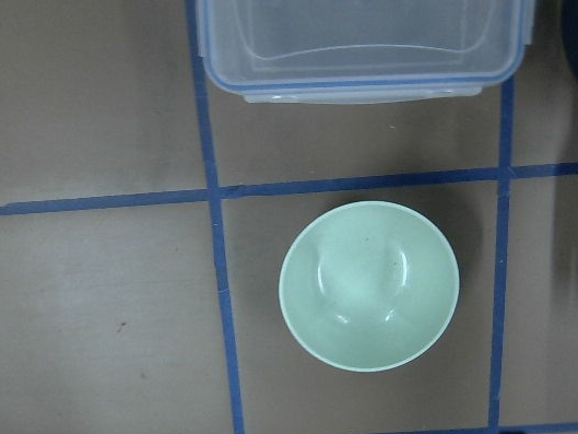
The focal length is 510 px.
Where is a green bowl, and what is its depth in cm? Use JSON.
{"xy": [370, 276], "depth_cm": 43.0}
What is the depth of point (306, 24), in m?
0.345
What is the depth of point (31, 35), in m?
0.390
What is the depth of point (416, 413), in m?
0.468
